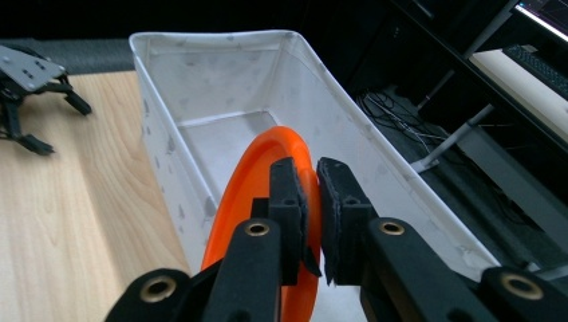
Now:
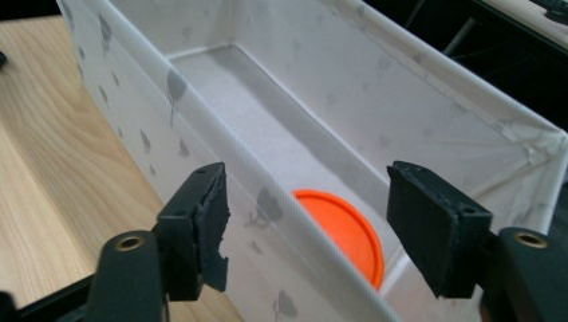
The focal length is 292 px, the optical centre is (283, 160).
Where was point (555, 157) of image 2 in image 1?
hidden
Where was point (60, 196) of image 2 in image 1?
[111, 232]
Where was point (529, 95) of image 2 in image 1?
[552, 177]
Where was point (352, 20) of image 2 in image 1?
[362, 130]
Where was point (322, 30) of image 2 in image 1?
[338, 127]
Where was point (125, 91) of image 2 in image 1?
[175, 179]
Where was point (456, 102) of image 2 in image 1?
[431, 220]
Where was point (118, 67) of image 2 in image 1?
[174, 167]
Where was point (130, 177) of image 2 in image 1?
[163, 224]
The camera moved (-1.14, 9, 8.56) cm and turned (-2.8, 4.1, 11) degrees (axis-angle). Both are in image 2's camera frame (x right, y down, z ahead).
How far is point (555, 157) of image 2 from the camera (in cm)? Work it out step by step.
Same point in image 1: hidden, so can't triangulate
Depth ≈ 27.1 cm
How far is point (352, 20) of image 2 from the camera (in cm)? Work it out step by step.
Same point in image 1: (362, 130)
Lens distortion: small
Corrected for the turn = (362, 130) rotated by (2.8, -4.1, -11) degrees = (332, 104)
Parallax in y = 104 - 20 = 84 px
Pixels from centre = 104 - 160 = -56 px
Depth = (focal length × move down - pixels from centre × move ahead) / parallax = (292 × 9 - (-56) × 8.56) / 84 = (2628 - (-479.36)) / 84 = 3107.36 / 84 = 37.0 cm
